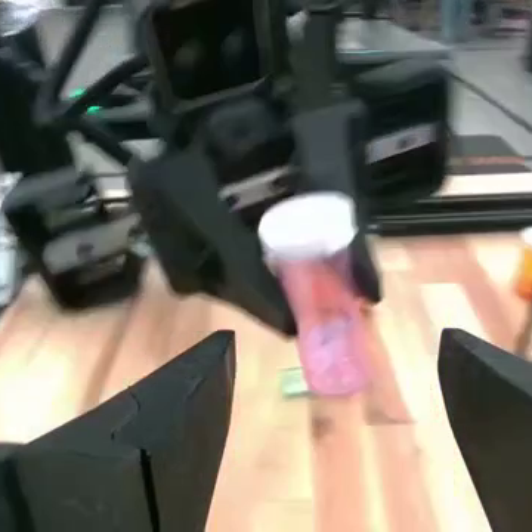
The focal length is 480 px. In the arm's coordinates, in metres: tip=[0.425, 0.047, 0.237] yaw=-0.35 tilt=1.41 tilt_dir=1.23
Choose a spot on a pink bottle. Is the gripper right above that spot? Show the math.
Pink bottle: pixel (309, 223)
Where the gripper would land: below the image
Error right in the image ≈ -0.005 m
Error up in the image ≈ 0.032 m
Image right, in the arm's axes = (cos(yaw), sin(yaw)) = (cos(-0.35), sin(-0.35)) = (0.939, -0.343)
Image up, in the arm's axes = (-sin(yaw), cos(yaw)) = (0.343, 0.939)
Move = error right × image right + error up × image up = -0.005 × (0.939, -0.343) + 0.032 × (0.343, 0.939) = (0.006, 0.032) m
Goal = tip + move = (0.425, 0.047) + (0.006, 0.032) = (0.431, 0.079) m
Length of the move = √(0.006² + 0.032²) = 0.033 m
Lined up (within 0.02 m)? 0.033 ≥ 0.02, so no
